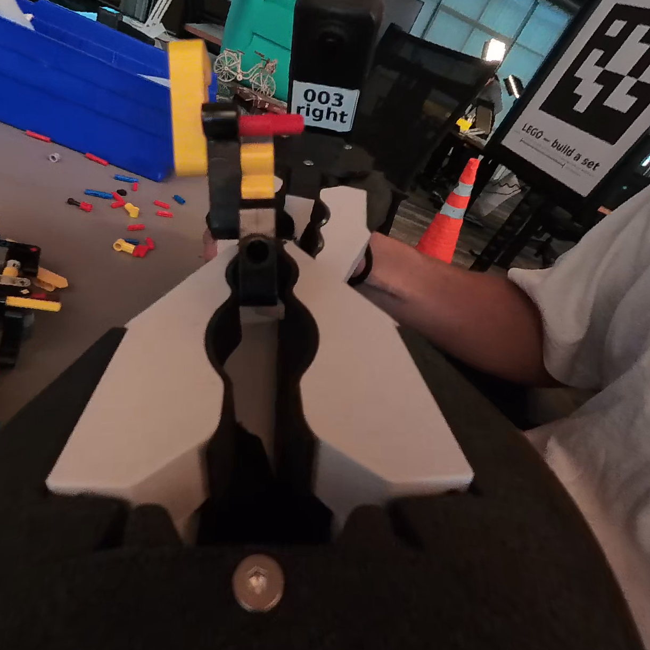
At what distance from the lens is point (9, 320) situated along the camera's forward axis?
192 mm

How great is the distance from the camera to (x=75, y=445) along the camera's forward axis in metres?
0.067

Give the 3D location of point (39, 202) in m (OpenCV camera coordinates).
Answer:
(-0.240, -0.104, 0.322)

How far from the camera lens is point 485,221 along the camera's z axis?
178.06 inches

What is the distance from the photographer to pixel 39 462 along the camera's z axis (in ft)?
0.209

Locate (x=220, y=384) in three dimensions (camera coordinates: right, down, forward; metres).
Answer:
(-0.020, 0.011, 0.080)

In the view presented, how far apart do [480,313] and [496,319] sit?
0.051 feet

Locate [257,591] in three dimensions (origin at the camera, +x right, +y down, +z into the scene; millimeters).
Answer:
(-9, 32, 55)

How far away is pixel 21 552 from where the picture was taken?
0.054 metres

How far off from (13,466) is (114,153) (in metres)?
0.453

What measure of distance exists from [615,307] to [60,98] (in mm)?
522

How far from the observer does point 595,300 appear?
1.197 feet

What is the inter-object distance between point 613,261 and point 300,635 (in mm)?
386

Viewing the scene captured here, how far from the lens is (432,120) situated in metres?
1.167

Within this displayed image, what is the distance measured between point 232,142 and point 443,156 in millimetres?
5338

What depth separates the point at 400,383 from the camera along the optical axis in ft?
0.279

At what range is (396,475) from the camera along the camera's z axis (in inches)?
2.75
